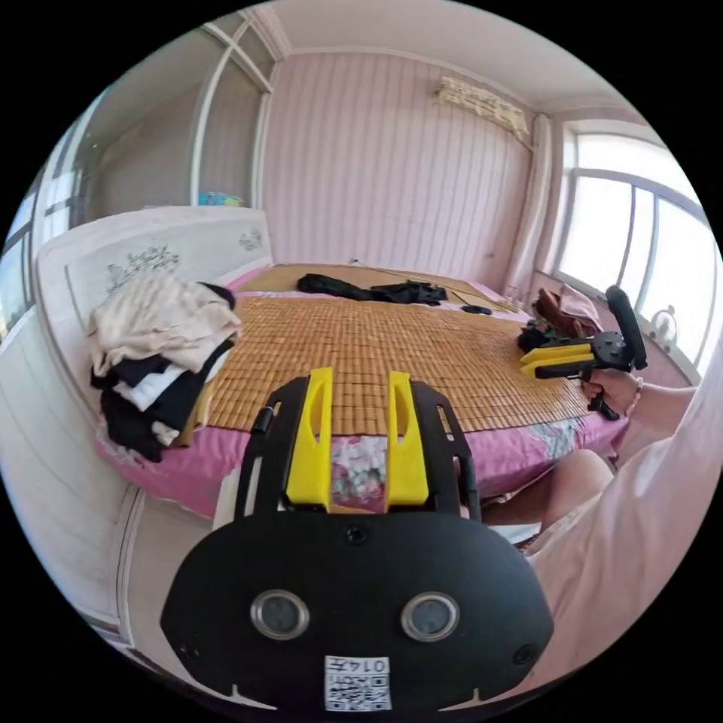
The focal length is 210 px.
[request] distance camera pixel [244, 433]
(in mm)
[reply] Estimated at 444 mm.
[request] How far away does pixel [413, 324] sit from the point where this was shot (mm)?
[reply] Estimated at 1044 mm.
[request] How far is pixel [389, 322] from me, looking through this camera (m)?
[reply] I'd say 1.032 m.
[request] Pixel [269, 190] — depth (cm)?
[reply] Looks like 155.0 cm.
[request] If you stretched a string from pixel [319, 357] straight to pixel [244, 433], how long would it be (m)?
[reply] That's roughly 0.360 m.
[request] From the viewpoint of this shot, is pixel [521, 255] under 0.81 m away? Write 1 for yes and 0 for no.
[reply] 0
